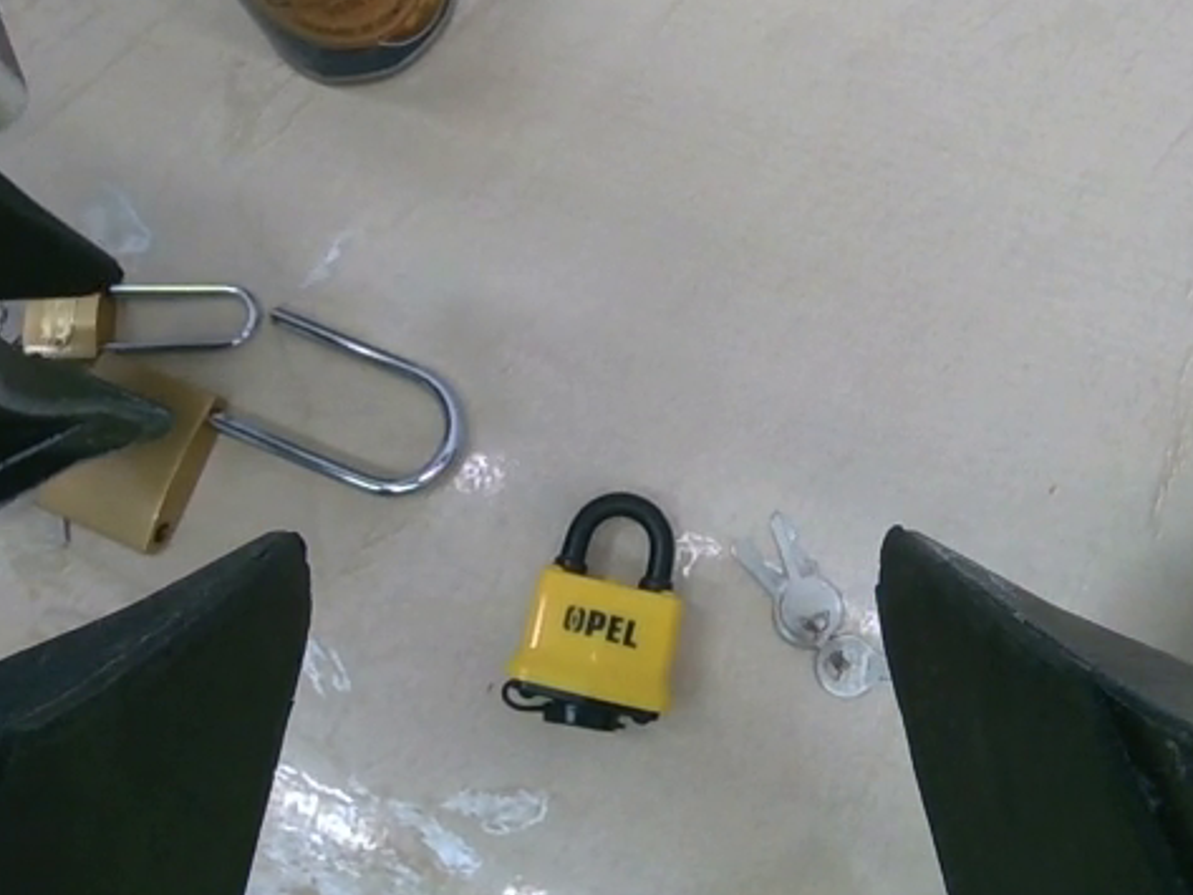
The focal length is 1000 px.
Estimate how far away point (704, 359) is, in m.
0.324
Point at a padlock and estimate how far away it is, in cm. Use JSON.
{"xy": [588, 669], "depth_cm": 28.4}
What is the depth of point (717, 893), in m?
0.298
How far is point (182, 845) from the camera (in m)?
0.104
